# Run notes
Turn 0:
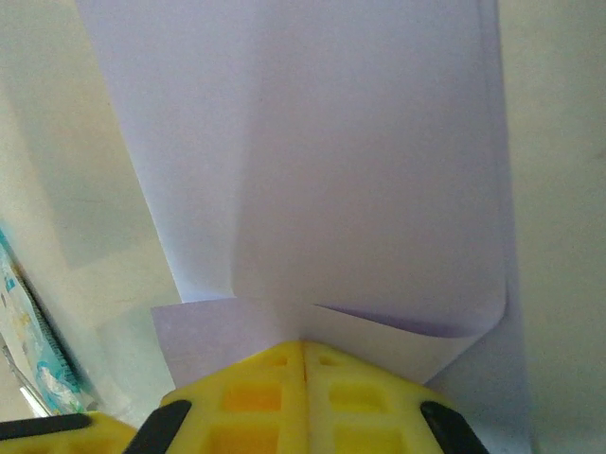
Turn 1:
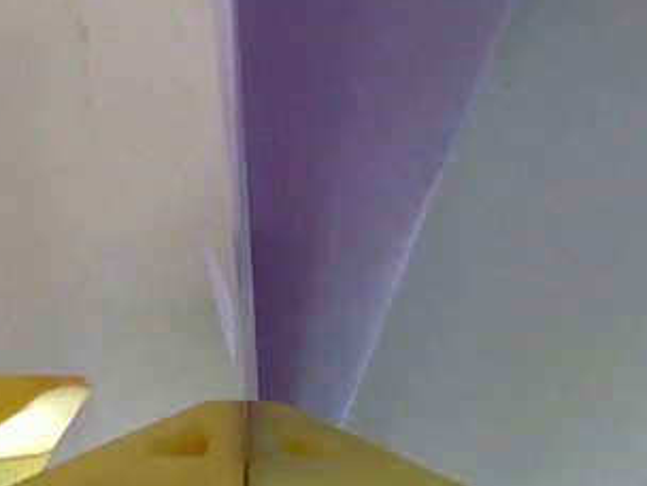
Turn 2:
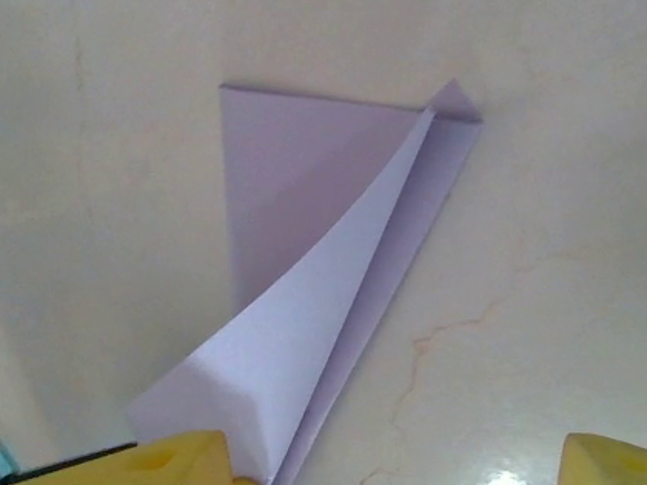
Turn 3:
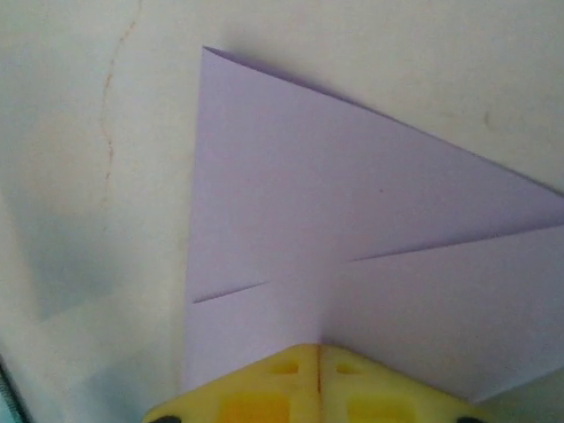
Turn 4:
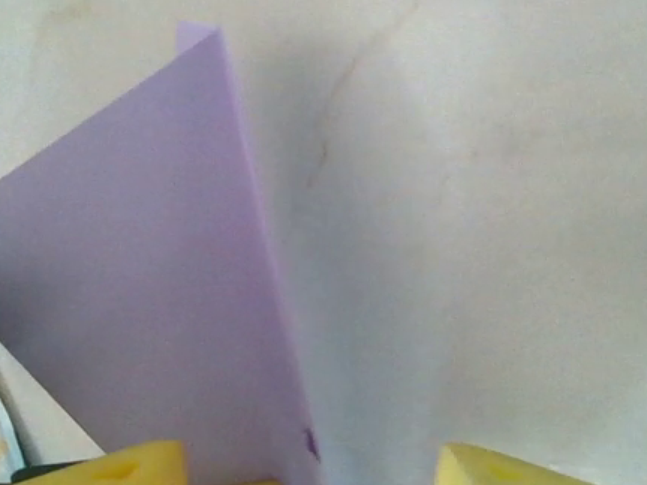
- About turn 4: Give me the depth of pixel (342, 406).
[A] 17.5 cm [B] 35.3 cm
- A
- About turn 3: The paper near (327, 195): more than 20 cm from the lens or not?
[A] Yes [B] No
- B
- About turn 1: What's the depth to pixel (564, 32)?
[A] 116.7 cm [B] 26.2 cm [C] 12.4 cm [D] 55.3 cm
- C
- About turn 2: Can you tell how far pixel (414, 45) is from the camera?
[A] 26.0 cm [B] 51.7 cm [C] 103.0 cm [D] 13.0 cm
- D
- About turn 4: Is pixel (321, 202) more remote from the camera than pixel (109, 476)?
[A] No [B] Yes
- B
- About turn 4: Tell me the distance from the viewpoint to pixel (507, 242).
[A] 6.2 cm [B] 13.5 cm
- B
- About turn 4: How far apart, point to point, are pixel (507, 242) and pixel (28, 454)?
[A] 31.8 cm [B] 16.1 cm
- A
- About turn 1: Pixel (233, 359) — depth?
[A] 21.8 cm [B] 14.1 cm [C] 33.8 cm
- A
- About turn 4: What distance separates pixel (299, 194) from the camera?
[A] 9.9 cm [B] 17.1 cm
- B
